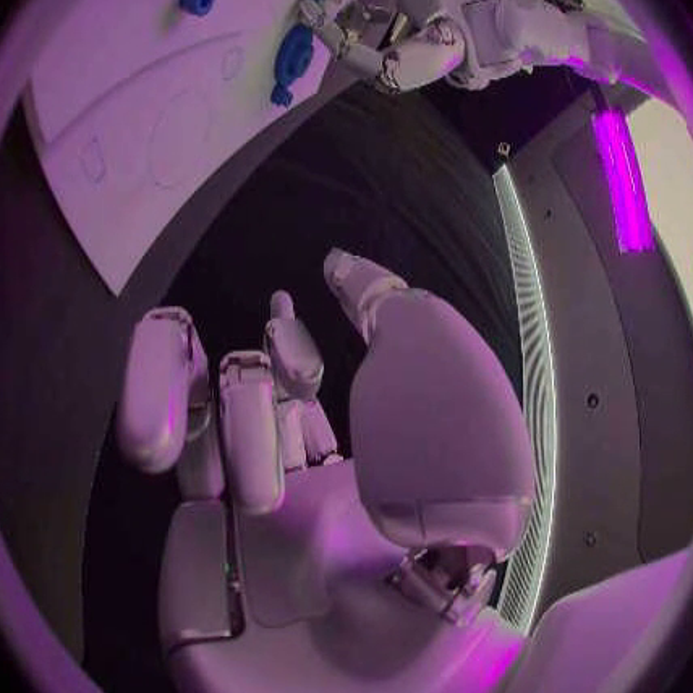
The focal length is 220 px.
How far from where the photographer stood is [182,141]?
0.105 meters

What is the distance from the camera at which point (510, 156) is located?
5.894 feet

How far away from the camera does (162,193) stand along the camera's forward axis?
0.115 m

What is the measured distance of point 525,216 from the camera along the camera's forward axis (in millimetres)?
1655

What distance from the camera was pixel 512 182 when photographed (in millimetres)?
1820

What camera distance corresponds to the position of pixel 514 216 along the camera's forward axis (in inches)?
70.91

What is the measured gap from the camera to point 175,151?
10.4 centimetres

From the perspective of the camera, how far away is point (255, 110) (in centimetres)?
17.0
